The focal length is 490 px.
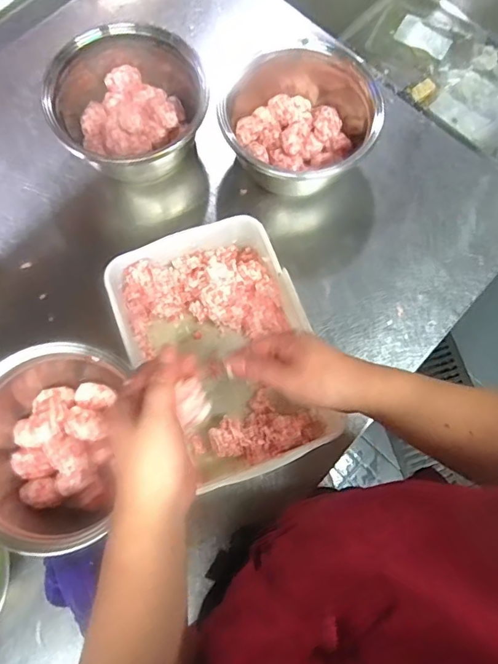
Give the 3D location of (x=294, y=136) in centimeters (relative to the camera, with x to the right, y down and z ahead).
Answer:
(6.4, -27.3, 68.5)

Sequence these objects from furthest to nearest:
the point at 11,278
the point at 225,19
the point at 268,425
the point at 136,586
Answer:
the point at 225,19, the point at 11,278, the point at 268,425, the point at 136,586

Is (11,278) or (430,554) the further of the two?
(11,278)

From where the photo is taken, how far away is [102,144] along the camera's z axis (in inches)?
27.42

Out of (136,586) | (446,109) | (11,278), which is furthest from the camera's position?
(446,109)

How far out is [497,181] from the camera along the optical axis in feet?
2.428

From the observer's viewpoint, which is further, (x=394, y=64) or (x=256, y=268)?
(x=394, y=64)

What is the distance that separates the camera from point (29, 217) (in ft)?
2.284

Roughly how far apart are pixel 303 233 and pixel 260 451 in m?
0.308

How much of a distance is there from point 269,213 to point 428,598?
0.558m

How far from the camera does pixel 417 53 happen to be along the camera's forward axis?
3.714 feet

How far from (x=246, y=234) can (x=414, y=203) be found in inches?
10.07

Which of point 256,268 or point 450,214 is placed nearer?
point 256,268

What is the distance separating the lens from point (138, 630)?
30.3 centimetres

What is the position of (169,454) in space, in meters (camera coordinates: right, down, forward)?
(-0.058, 0.089, 0.359)

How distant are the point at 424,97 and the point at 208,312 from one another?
809 millimetres

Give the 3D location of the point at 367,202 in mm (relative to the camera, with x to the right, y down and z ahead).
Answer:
(169, -184, 697)

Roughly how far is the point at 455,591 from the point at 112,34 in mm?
685

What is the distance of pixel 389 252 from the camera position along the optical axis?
686 millimetres

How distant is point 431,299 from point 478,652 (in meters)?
0.521

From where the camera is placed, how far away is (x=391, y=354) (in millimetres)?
656

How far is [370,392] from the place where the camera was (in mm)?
425

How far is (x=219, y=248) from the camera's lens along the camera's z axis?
2.131ft
